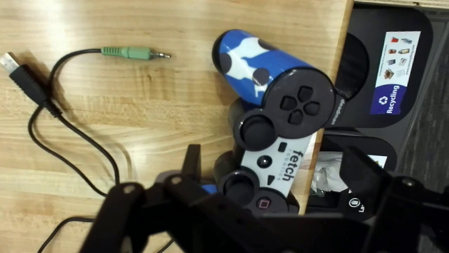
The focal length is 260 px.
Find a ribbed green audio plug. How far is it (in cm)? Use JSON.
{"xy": [141, 53], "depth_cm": 18.9}
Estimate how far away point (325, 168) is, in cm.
61.9
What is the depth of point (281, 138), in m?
0.170
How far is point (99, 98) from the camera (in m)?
0.213
